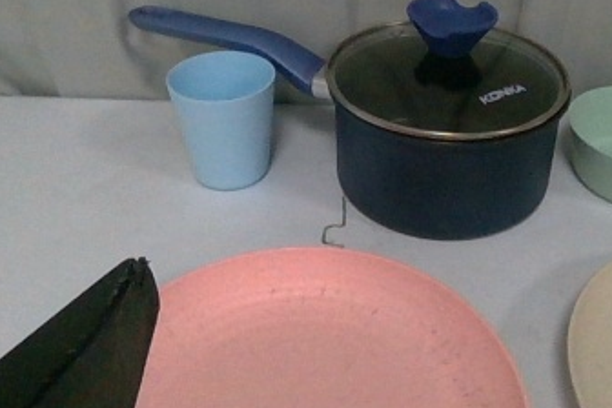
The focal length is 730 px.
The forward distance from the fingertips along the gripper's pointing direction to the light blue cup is 35.3 cm.
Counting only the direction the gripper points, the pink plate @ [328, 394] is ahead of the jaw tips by 18.3 cm.
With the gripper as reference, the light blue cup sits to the left.
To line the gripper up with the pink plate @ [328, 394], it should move 3.1 cm left and 25.5 cm down.
